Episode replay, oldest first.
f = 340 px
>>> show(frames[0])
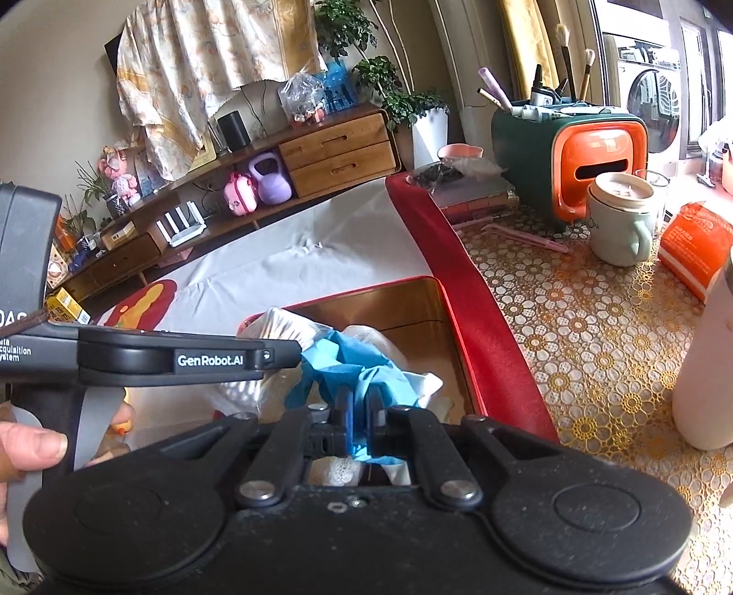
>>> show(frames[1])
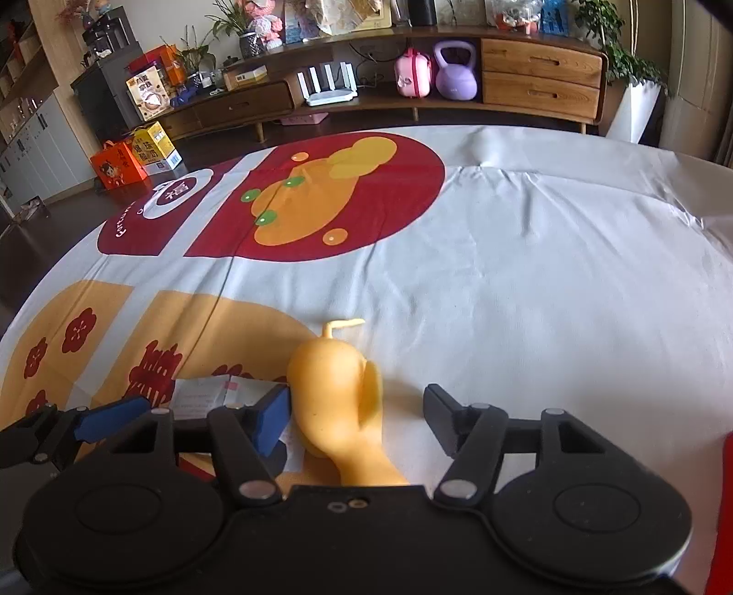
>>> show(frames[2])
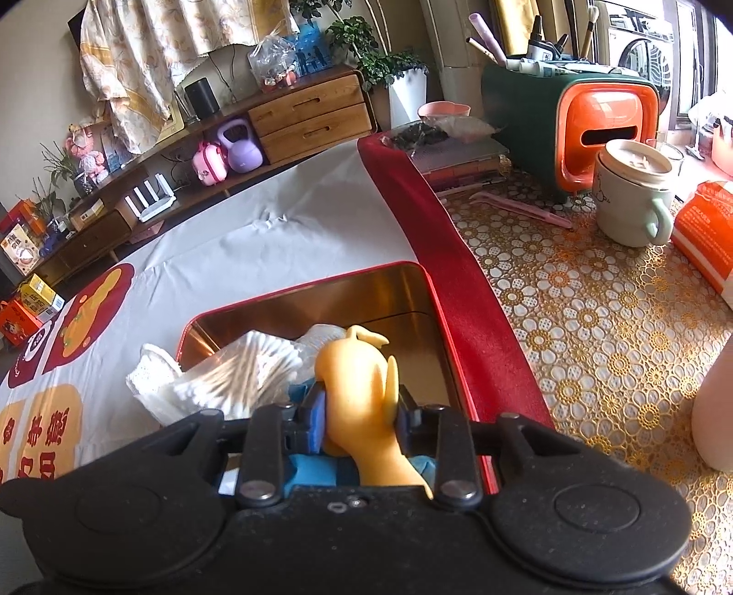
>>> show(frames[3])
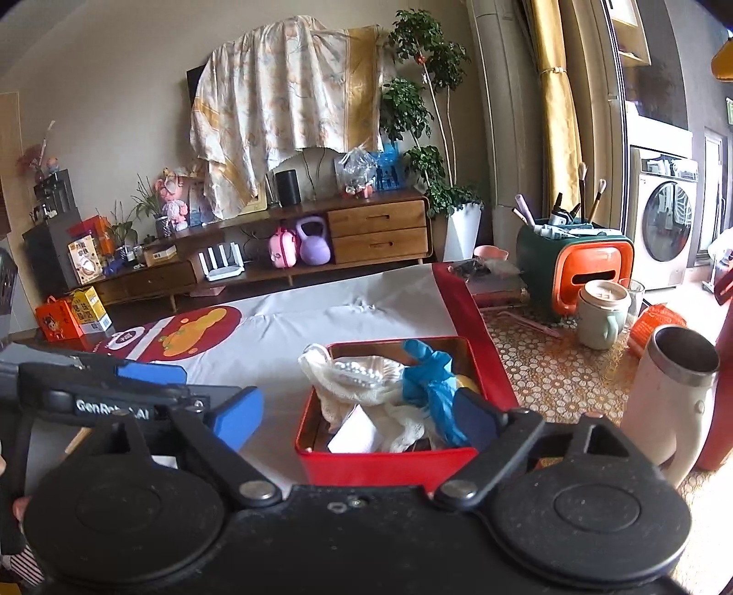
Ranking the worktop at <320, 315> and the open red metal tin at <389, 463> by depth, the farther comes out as the worktop.
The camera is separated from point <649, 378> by 0.7 ft.
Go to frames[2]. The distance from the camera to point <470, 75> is 3.9 ft.
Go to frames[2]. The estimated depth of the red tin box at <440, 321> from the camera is 0.6 ft.
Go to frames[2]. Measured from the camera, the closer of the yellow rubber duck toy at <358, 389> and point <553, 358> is the yellow rubber duck toy at <358, 389>.
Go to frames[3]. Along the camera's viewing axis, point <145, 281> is 5.9 ft out.
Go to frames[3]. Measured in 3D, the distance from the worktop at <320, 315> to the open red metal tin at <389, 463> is 1.3 ft.
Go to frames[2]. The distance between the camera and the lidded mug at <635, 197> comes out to 0.7 ft.
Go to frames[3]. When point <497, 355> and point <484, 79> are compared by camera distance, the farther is point <484, 79>.
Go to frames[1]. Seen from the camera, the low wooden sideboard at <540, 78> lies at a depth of 3.0 ft.
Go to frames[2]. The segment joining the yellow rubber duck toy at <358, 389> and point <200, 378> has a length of 0.3 ft.
